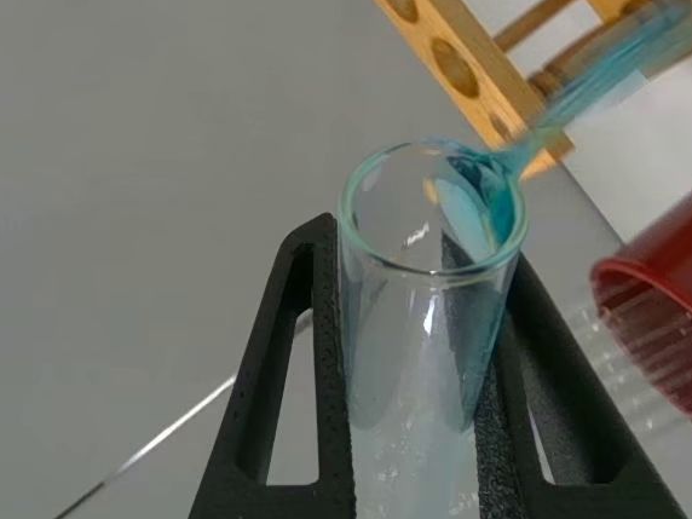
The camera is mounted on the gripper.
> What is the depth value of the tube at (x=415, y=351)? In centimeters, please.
10.3 centimeters.
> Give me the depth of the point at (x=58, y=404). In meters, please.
0.434 meters.
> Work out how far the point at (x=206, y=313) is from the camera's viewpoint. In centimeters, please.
43.9 centimeters.
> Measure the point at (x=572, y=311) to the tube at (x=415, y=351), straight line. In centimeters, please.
37.4 centimeters.
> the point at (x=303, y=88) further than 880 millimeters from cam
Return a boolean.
False
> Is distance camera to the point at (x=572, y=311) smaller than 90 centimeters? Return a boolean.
True
